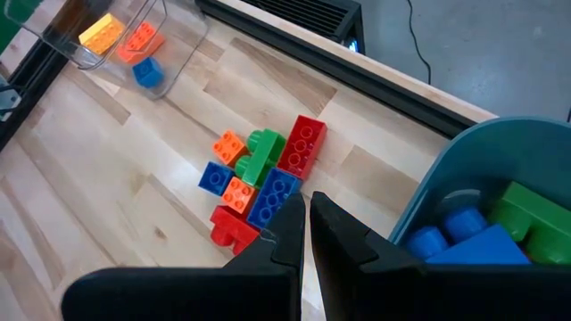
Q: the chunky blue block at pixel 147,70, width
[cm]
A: approx. 3.8 cm
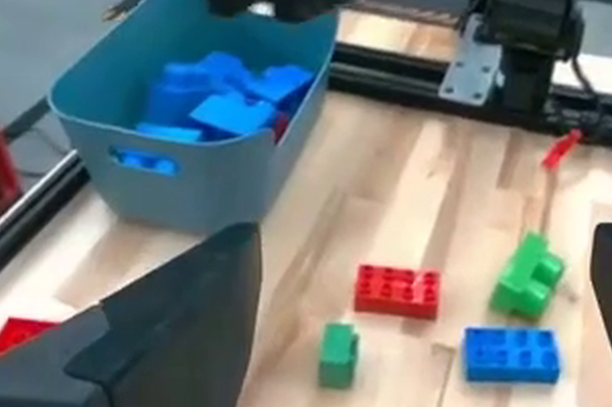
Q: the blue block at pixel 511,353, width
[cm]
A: approx. 3.5 cm
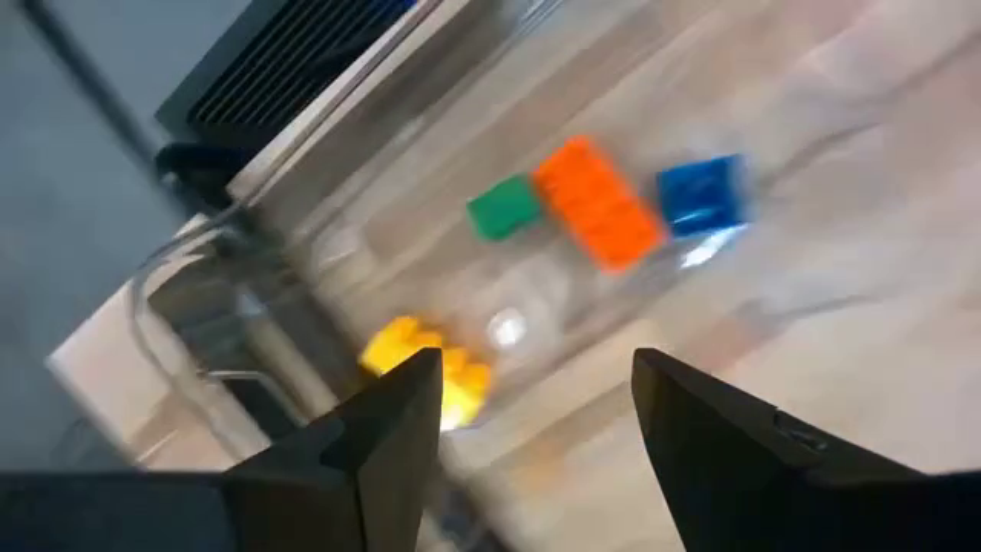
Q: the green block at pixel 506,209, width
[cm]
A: approx. 2.1 cm
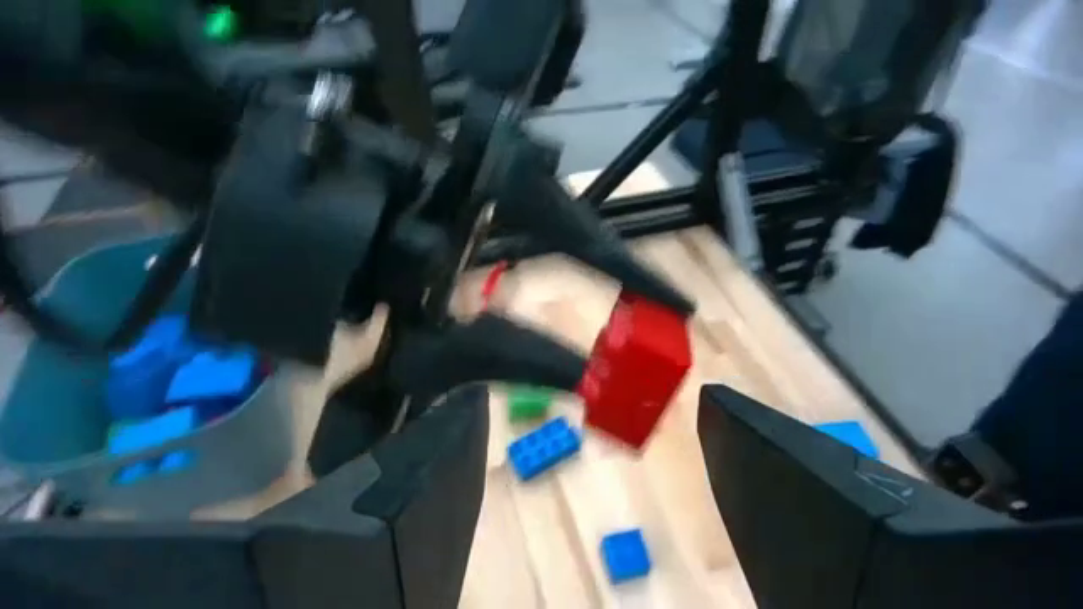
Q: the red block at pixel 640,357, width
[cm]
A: approx. 2.7 cm
